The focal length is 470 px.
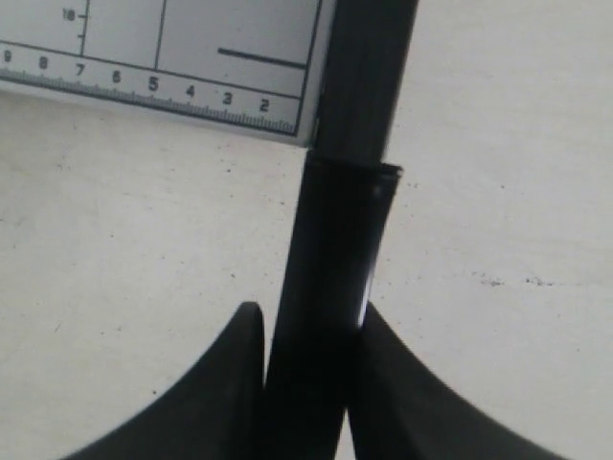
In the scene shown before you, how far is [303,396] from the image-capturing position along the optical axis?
96 millimetres

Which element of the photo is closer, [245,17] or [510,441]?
[510,441]

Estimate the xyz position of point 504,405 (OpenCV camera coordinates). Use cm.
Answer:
(7.2, 7.1, 17.2)

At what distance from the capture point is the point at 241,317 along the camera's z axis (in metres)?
0.107

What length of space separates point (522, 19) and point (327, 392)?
13.2cm

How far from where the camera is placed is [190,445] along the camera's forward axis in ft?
0.204

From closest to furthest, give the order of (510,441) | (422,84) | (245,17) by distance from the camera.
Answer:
1. (510,441)
2. (245,17)
3. (422,84)

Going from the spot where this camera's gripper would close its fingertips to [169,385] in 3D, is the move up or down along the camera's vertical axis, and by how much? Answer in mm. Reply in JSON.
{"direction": "down", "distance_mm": 35}

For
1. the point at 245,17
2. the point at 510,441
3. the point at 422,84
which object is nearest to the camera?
the point at 510,441

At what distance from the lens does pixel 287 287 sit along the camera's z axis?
0.094 m

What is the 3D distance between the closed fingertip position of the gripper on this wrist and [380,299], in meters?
0.058

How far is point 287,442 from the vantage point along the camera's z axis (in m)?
0.099

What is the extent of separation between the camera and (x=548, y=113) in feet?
0.517

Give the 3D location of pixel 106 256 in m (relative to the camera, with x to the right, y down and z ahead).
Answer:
(-0.073, 0.017, 0.175)

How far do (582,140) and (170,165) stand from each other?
14.0 cm

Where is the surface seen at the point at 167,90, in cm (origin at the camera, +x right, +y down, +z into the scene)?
(-3.8, -3.3, 13.1)

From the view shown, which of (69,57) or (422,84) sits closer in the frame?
(69,57)

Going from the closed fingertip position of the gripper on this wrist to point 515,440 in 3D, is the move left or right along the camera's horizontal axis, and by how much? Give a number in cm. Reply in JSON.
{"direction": "right", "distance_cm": 2.9}

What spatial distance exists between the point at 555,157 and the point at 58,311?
7.31 inches

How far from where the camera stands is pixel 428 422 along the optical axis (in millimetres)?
69

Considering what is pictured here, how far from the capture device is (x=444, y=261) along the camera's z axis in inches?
6.57

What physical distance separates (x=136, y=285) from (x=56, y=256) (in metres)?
0.032

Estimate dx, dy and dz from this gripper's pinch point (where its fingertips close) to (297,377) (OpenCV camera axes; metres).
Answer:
(-0.001, 0.002, -0.025)

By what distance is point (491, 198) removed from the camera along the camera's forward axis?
16.3 centimetres

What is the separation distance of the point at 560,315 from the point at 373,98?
0.124m

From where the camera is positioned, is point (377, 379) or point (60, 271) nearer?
point (377, 379)
